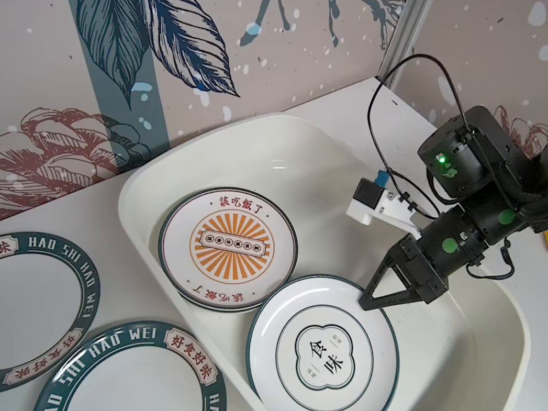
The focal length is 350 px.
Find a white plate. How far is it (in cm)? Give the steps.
Pixel: (226, 236)
Opposite edges: (184, 200), (269, 294)
Apparent size = √((269 - 184)² + (294 - 200)²) = 127 px
Physical size ≈ 17.2 cm
Depth = focal length · physical size / apparent size = 350 · 17.2 / 127 = 47.4 cm
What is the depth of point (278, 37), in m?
0.596
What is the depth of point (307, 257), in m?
0.516
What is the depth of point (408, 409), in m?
0.427
